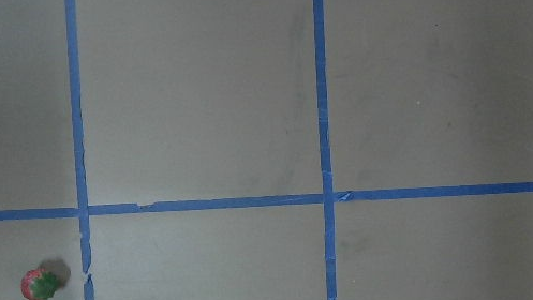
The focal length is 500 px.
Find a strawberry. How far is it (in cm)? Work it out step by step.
Pixel: (40, 283)
Endpoints: (25, 274), (52, 295)
Size in pixels = √((52 - 25)² + (295 - 274)²) = 34 px
Real size ≈ 3.2 cm
Depth = focal length × real size / size in pixels = 500 × 3.2 / 34 = 47.1 cm
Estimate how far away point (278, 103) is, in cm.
48.6
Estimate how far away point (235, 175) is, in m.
0.49
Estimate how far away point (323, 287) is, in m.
0.50
